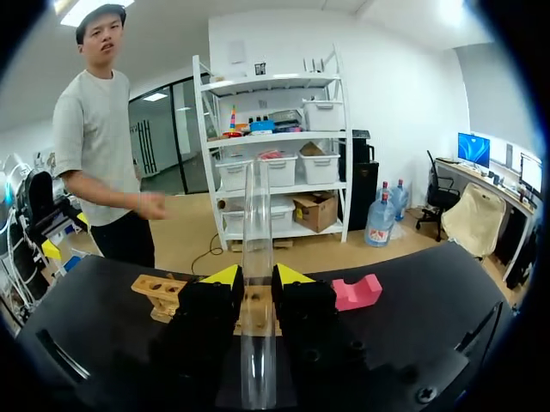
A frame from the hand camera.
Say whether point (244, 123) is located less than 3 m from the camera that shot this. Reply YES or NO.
YES
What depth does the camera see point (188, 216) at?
2.48 m
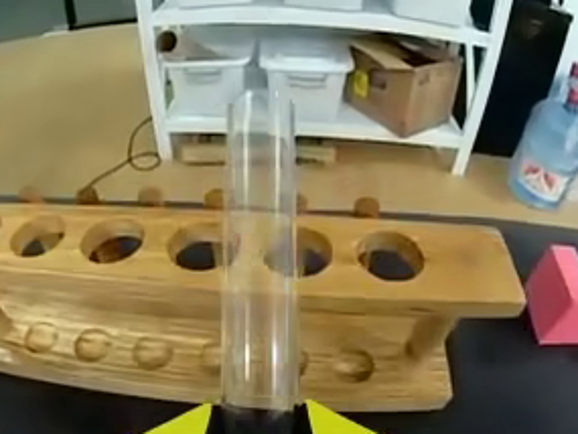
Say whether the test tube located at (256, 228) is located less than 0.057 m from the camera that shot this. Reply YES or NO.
NO
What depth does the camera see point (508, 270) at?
0.13 m
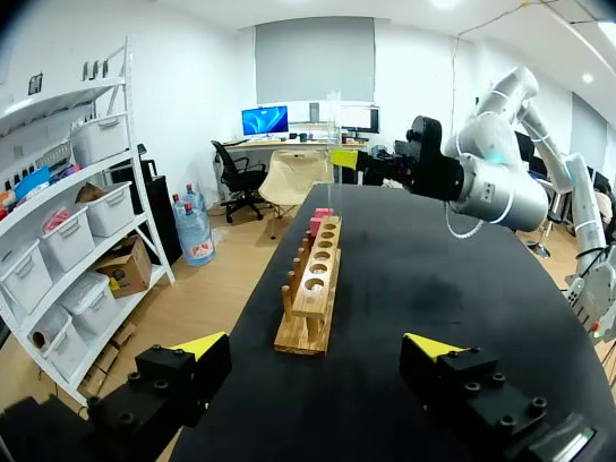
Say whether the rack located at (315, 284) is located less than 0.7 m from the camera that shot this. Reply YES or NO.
YES
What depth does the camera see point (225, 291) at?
1.49 m
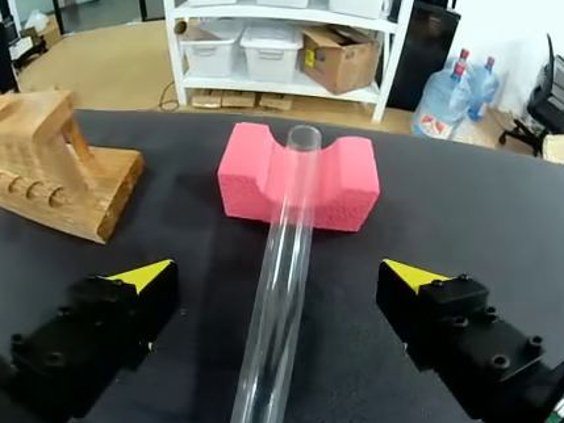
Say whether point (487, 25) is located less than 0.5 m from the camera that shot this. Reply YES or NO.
NO
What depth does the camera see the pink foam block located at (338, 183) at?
0.14 m
